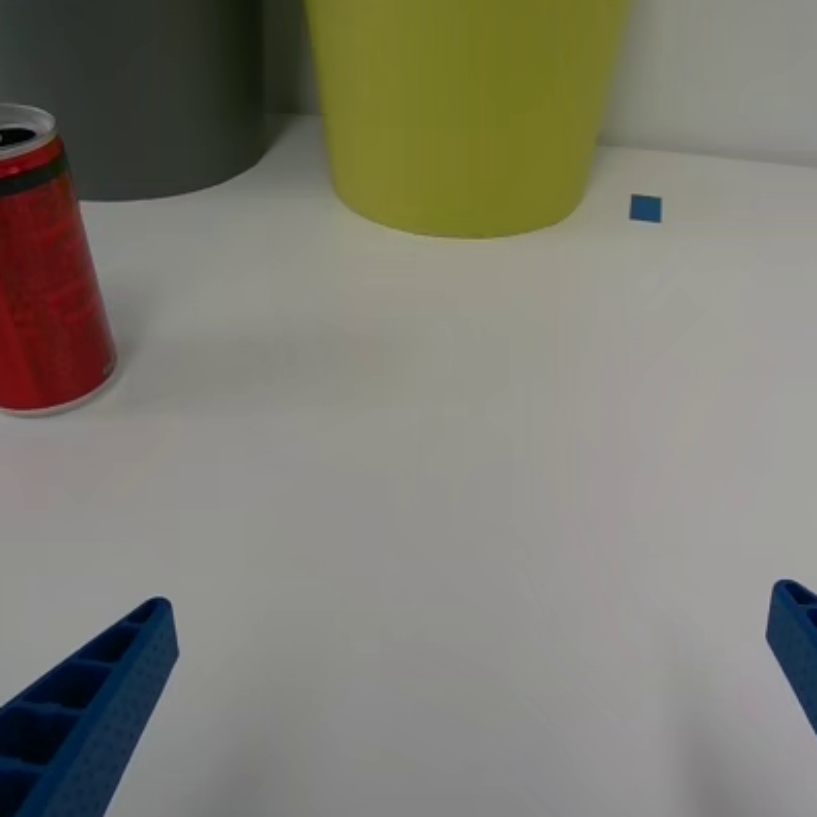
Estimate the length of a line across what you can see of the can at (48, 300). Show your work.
Actual size ≈ 10.8 cm
Edges: (48, 114), (48, 413)
Apparent size = 413 - 114 = 299 px
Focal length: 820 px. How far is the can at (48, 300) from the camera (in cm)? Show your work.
Depth = focal length * actual size / apparent size = 820 * 10.8 / 299 = 29.6 cm
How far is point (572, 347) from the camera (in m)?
0.366
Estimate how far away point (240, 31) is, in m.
0.458
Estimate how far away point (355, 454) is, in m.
0.300
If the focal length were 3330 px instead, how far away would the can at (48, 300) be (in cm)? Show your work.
Depth = focal length * actual size / apparent size = 3330 * 10.8 / 299 = 120.3 cm
